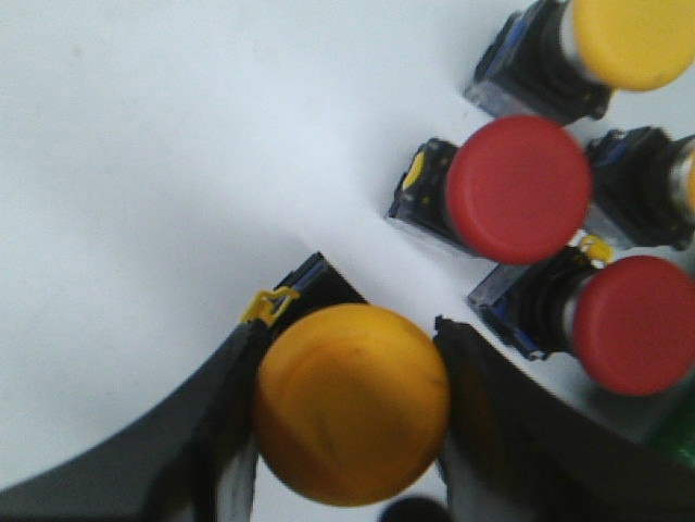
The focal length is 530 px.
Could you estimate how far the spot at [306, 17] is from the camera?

about 20.3 centimetres

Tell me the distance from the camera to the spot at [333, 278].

about 14.6 centimetres

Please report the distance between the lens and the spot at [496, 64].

about 18.6 centimetres

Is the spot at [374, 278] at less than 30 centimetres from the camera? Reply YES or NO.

YES

